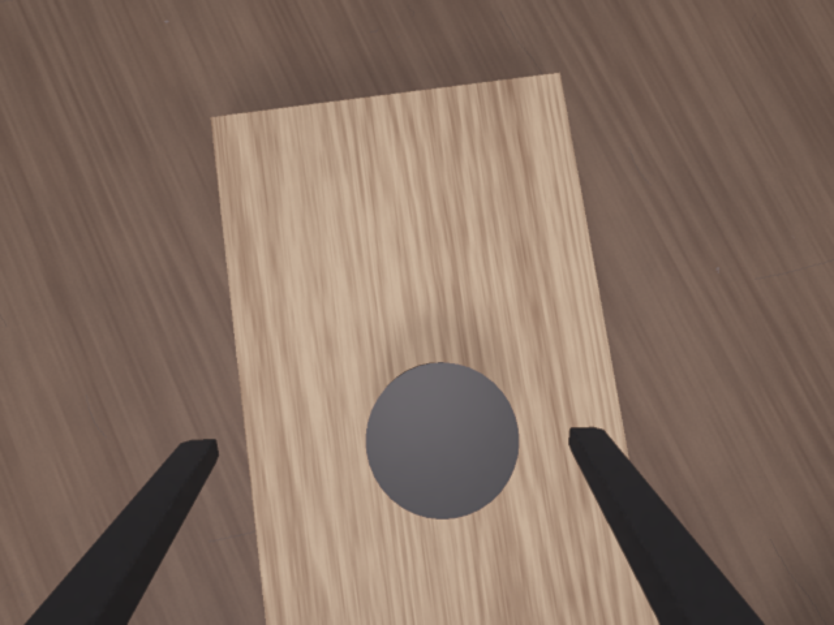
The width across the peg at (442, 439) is 3.7 cm.
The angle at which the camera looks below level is 85°.
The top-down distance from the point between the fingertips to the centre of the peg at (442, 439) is 1.2 cm.
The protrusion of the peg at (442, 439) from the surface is 1.2 cm.
